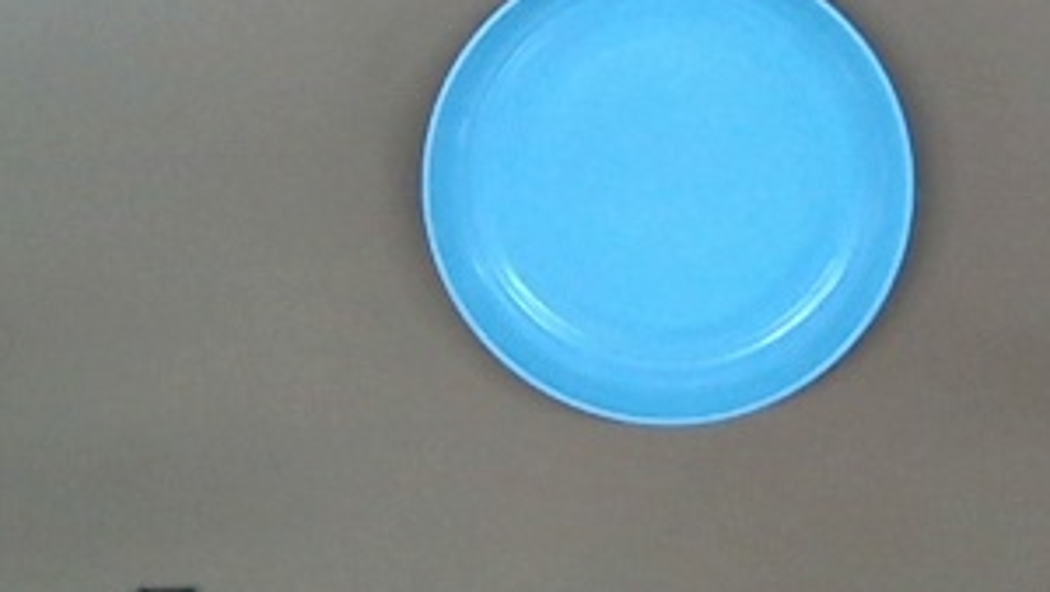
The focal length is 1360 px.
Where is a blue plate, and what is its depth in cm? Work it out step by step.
Position in the image: (670, 152)
Edge pixels: (425, 183), (911, 183)
Size in pixels = 911 - 425 = 486 px
True size: about 19.6 cm
Depth = focal length * true size / size in pixels = 1360 * 19.6 / 486 = 54.8 cm
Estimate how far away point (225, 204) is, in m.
0.571
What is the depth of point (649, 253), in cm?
56.5
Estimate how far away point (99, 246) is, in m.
0.574
